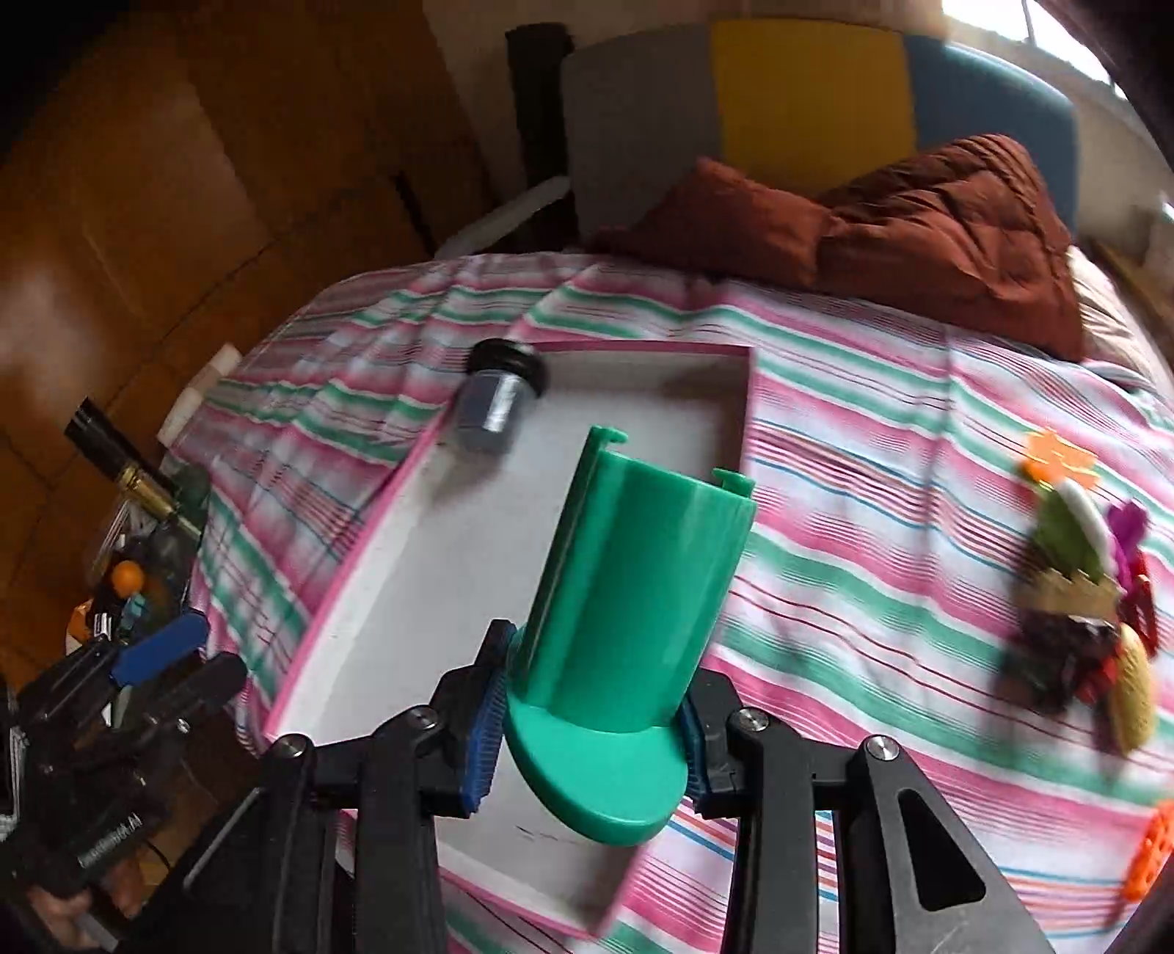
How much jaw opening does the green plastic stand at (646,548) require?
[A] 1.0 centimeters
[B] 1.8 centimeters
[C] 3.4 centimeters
[C]
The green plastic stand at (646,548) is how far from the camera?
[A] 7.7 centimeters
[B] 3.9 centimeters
[A]
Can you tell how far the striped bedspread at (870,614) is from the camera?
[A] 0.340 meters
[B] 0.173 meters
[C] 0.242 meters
[B]
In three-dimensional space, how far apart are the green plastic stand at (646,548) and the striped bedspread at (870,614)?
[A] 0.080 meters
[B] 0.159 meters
[B]
